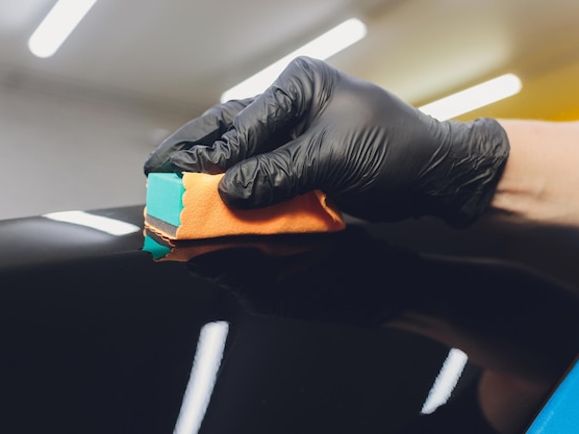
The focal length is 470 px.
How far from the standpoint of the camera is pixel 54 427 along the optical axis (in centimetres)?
22

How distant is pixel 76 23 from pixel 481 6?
2253mm

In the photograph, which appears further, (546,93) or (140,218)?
(546,93)

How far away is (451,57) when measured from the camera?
3.30 m

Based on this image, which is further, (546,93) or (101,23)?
(546,93)

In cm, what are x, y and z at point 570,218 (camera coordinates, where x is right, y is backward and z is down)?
(40, -68, 0)

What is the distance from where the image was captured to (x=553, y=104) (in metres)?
3.77

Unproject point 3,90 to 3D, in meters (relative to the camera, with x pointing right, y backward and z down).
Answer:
(-1.92, -3.15, -0.86)

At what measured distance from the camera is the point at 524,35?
2981mm

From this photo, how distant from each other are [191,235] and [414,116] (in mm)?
335

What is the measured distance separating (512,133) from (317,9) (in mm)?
2264

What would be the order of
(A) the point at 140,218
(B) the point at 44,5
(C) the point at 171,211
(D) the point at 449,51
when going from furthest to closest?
(D) the point at 449,51 → (B) the point at 44,5 → (A) the point at 140,218 → (C) the point at 171,211

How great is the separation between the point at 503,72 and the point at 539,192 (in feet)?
10.4

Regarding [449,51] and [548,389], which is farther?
[449,51]

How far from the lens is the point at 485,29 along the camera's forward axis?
2924 mm

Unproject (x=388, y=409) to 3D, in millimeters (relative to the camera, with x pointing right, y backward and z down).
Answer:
(57, -274, 111)

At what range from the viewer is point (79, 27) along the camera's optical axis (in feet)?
8.61

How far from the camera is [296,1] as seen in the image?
262 cm

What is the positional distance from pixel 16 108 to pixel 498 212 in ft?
11.2

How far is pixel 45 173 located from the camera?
10.9 feet

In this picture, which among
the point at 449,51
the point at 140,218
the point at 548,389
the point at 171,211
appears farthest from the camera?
the point at 449,51

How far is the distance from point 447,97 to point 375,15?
1.32 meters

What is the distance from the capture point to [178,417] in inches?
9.5
